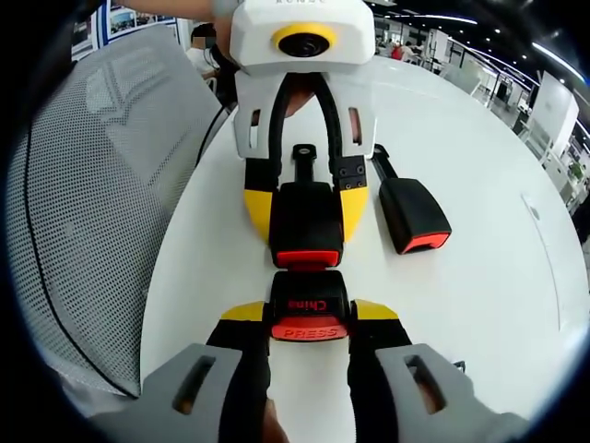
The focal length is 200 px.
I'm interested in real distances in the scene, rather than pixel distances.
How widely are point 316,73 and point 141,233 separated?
0.745 ft

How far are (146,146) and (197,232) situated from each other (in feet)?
0.448

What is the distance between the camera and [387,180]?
0.588 ft

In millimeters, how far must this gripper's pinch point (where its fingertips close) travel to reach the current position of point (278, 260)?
41

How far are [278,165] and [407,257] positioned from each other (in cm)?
13.8

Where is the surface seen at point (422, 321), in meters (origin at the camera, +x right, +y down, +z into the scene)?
(0.102, 0.084, 0.125)

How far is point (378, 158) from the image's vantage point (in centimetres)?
22.2

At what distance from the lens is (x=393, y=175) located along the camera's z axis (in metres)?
0.202

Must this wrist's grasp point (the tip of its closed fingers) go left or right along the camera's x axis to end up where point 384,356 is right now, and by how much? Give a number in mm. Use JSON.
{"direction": "right", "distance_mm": 27}

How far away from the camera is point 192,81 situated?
0.227 meters

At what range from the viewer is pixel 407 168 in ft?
0.751

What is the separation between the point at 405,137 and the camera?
11.00 inches

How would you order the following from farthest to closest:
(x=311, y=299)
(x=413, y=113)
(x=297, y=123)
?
(x=413, y=113) → (x=297, y=123) → (x=311, y=299)

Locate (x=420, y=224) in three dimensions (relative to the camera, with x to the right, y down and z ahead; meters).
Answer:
(0.100, 0.003, 0.142)

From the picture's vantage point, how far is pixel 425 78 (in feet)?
1.878

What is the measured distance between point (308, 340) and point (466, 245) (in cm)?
20.2

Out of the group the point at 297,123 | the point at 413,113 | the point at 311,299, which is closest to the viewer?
the point at 311,299

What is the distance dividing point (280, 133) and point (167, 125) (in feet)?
0.663

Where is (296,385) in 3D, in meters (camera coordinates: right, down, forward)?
(-0.003, 0.116, 0.102)

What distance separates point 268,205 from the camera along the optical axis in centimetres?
14.0

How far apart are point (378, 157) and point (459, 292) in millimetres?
183

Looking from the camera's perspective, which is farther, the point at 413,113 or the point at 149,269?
the point at 413,113

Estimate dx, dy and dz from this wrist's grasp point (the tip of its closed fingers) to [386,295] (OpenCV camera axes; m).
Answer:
(0.066, 0.000, 0.016)

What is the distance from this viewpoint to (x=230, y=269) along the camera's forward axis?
0.156 metres

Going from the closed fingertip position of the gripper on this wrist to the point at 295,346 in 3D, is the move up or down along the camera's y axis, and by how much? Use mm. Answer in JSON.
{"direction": "down", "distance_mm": 29}

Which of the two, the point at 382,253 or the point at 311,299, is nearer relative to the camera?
the point at 311,299

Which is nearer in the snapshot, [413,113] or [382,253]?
[382,253]
